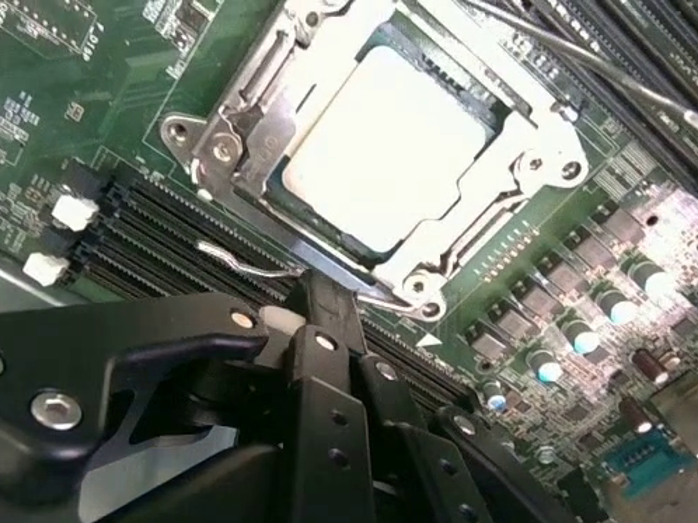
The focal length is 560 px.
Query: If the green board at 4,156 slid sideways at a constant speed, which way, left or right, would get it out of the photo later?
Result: right
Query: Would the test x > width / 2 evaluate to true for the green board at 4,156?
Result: no
